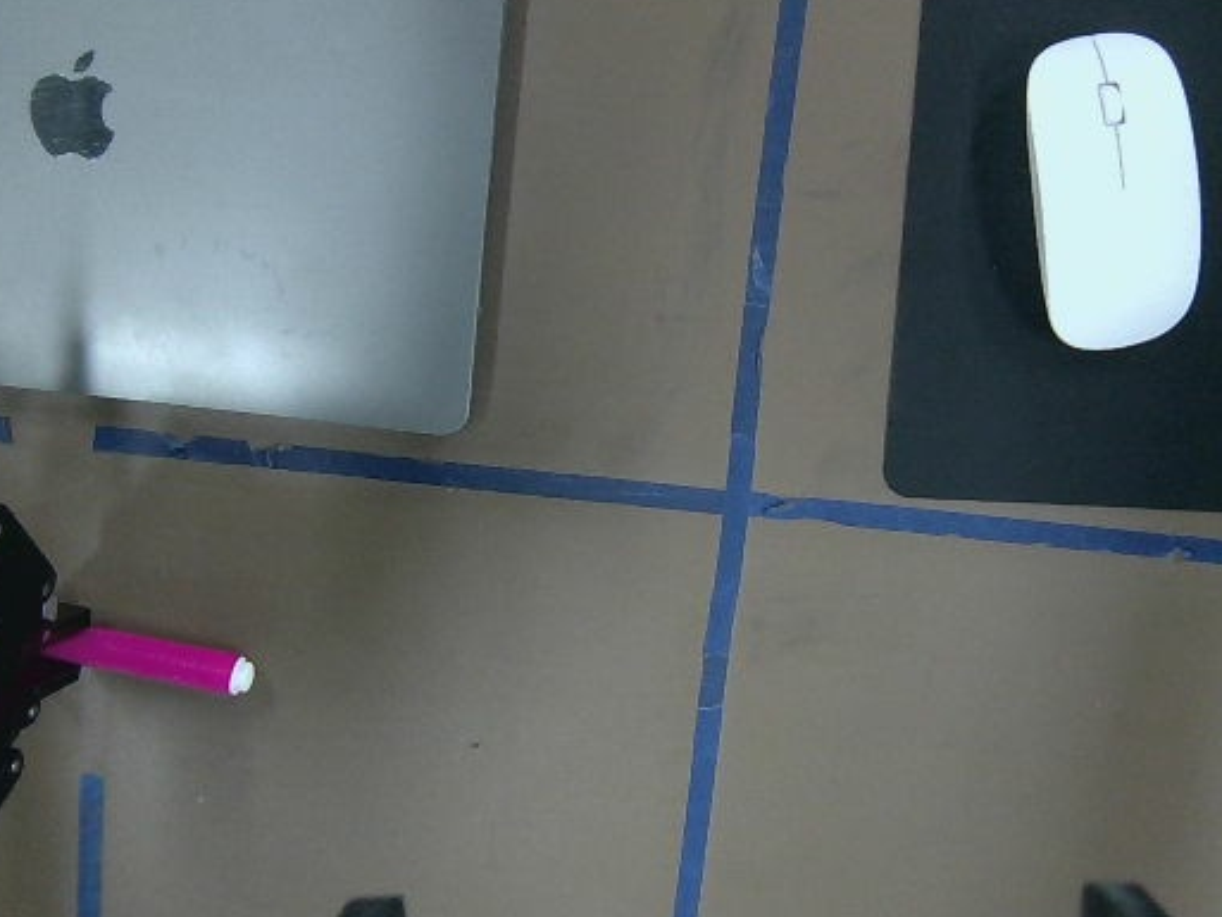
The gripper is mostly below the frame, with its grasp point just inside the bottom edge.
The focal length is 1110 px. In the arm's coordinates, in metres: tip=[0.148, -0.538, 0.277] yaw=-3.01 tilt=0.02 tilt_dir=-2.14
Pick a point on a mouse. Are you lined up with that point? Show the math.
Mouse: at (1108, 110)
Going straight down, the gripper lands at: (677, 596)
Gap right in the picture ≈ 0.156 m
Gap up in the picture ≈ 0.176 m
Picture right, in the arm's axes = (cos(yaw), sin(yaw)) = (cos(-3.01), sin(-3.01)) = (-0.991, -0.131)
Picture up, in the arm's axes = (-sin(yaw), cos(yaw)) = (0.131, -0.991)
Move = gap right × picture right + gap up × picture up = 0.156 × (-0.991, -0.131) + 0.176 × (0.131, -0.991) = (-0.132, -0.195) m
New position = tip + move = (0.148, -0.538) + (-0.132, -0.195) = (0.016, -0.733) m
Length of the move = √((-0.132)² + (-0.195)²) = 0.235 m
Lined up (within 0.02 m)? 0.235 ≥ 0.02, so no
